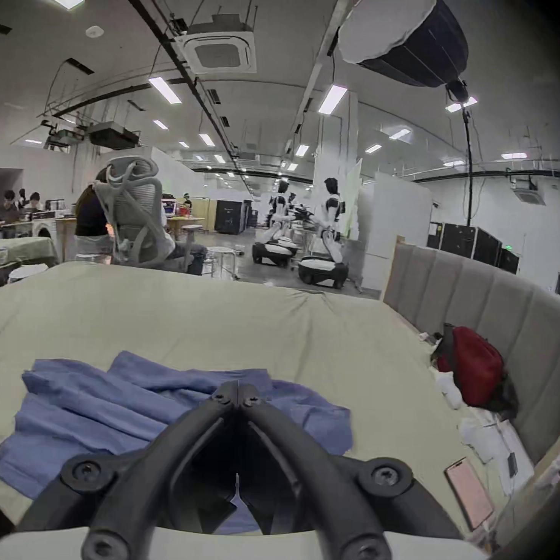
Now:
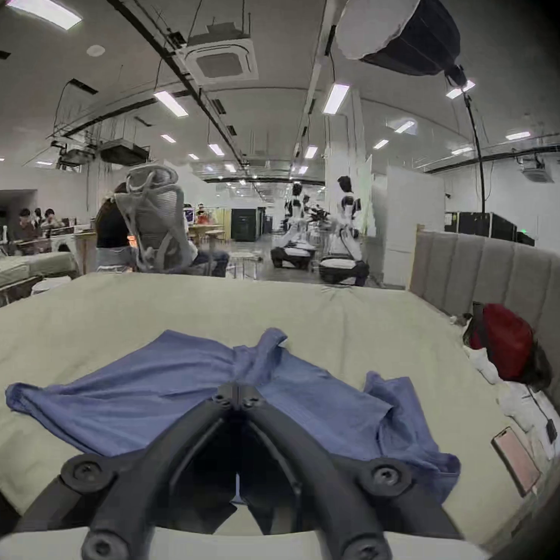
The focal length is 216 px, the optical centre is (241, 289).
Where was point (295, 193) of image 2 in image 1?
[281, 191]
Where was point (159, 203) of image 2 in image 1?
[137, 196]
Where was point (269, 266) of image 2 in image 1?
[249, 261]
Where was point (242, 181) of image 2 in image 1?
[230, 173]
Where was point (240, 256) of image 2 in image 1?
[218, 250]
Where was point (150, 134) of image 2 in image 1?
[141, 118]
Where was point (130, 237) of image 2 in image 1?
[109, 226]
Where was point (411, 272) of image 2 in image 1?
[387, 283]
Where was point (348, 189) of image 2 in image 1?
[334, 191]
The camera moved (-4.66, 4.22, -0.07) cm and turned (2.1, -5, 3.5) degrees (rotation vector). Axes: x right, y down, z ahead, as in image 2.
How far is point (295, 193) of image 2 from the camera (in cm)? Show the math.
Match in image 1: (281, 191)
Lens distortion: too large to triangulate
Estimated depth ≈ 350.5 cm
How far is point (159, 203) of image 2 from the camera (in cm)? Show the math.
Match in image 1: (137, 196)
Lens distortion: too large to triangulate
Estimated depth ≈ 114.4 cm
